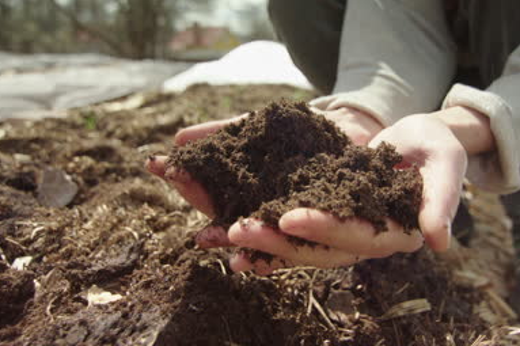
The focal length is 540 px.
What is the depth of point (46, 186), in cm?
48.3
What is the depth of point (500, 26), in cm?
48.5
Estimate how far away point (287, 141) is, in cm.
36.6
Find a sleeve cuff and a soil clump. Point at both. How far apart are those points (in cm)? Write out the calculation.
Sleeve cuff: at (505, 141), depth ≈ 37.5 cm
Soil clump: at (299, 171), depth ≈ 34.2 cm
Offset across the image ≈ 14.3 cm
Depth offset = 37.5 - 34.2 = 3.3 cm
Distance = √(offset across the image² + depth offset²) = √(14.3² + 3.3²) = 14.7 cm
